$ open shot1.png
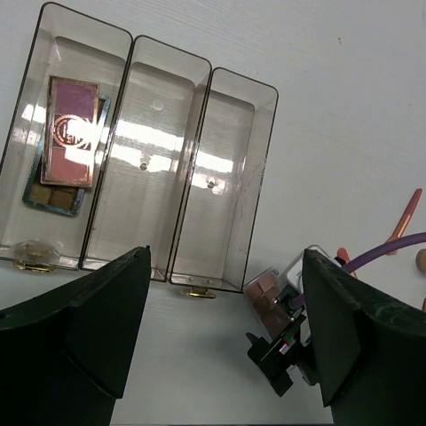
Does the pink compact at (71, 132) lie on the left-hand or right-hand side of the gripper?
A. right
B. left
B. left

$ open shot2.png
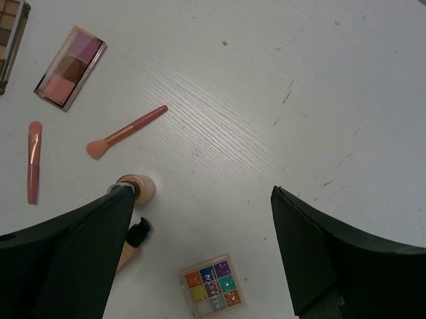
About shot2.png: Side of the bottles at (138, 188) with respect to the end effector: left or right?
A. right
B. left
B. left

